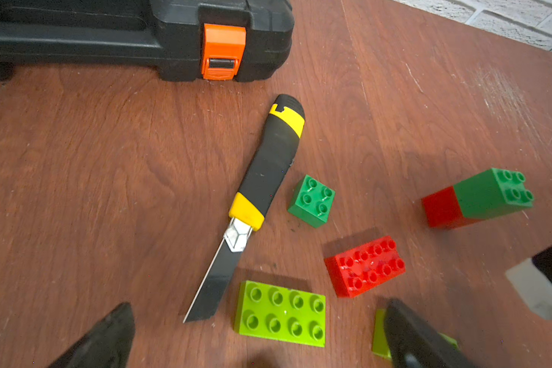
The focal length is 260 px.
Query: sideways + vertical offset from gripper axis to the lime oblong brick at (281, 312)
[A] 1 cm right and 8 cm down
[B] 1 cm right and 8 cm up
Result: [A]
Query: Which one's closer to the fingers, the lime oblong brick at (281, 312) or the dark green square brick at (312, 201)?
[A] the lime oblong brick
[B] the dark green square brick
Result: [A]
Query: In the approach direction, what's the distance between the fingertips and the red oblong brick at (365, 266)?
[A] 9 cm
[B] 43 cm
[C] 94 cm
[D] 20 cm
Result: [A]
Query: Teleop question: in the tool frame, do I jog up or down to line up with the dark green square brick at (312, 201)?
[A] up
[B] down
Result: [B]
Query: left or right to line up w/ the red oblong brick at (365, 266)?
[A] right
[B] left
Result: [A]
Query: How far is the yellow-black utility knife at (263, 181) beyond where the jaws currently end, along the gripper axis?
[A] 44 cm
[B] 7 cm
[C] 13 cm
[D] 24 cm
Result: [C]
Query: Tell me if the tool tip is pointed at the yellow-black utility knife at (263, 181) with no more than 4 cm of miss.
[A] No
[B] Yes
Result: [B]
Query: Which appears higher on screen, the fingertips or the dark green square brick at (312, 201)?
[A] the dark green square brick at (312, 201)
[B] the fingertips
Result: [A]
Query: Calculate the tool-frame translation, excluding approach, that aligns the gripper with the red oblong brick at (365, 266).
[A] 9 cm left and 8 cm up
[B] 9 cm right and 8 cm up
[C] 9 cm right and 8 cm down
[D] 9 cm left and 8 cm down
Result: [C]
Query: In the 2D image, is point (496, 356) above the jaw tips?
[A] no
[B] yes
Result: [A]
